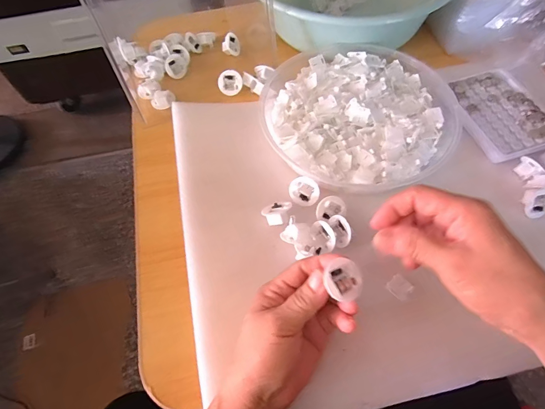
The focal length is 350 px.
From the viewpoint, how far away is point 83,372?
2.853 ft

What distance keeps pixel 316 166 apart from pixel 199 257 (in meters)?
0.159

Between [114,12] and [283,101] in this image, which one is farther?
[114,12]

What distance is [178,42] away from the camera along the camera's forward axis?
52.8 centimetres

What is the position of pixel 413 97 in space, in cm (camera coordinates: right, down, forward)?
(17.3, -13.1, 42.5)

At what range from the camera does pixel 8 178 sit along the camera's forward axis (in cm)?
134.1

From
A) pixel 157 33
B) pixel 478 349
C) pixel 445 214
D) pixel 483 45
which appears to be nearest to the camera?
pixel 445 214

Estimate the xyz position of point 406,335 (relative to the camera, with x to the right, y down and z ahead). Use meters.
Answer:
(0.125, 0.122, 0.322)

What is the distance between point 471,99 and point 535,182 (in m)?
0.133

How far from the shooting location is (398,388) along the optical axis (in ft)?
1.021

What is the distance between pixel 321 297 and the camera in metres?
0.266

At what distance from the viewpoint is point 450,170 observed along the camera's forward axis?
0.405 meters

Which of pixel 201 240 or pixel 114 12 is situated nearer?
pixel 201 240

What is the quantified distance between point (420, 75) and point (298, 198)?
22.9 centimetres

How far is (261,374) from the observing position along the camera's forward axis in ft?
0.835

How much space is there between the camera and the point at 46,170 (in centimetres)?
133.6

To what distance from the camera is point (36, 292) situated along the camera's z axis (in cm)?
116.1

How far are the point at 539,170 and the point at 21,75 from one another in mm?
1477

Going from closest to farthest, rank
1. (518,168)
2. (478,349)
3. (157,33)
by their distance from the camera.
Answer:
1. (478,349)
2. (518,168)
3. (157,33)

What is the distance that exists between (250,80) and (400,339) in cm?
36.6

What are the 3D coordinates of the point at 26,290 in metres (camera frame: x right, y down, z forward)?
(-0.814, 0.286, 1.147)

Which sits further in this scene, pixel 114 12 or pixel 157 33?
pixel 114 12

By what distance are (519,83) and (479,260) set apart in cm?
35.2
